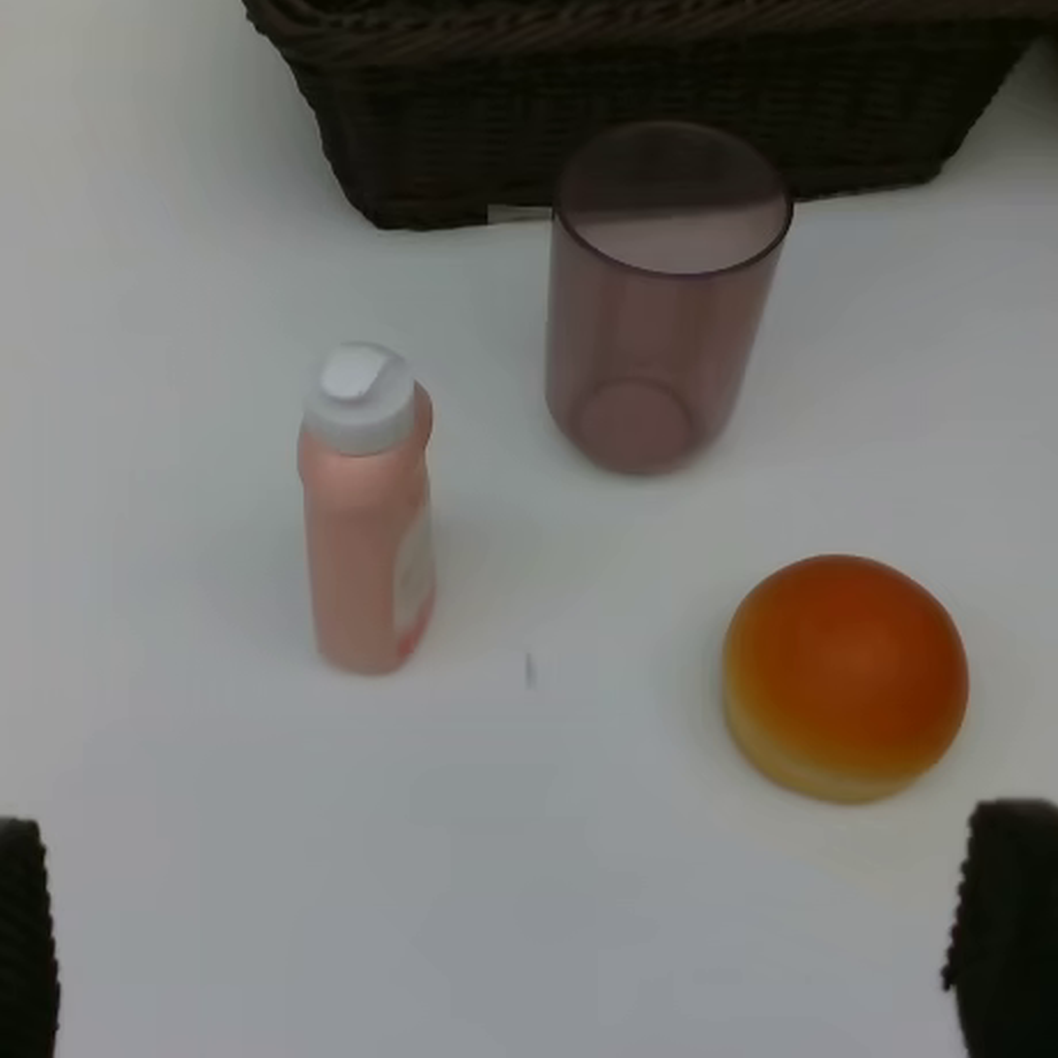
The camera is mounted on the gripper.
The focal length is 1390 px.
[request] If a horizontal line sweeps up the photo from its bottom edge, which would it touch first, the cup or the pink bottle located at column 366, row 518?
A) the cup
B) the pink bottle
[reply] B
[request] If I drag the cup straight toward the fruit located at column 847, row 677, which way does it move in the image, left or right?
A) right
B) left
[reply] A
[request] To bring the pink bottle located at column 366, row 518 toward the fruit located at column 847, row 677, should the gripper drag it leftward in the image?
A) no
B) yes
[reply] A
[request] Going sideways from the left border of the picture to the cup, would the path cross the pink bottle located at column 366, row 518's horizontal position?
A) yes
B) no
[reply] A
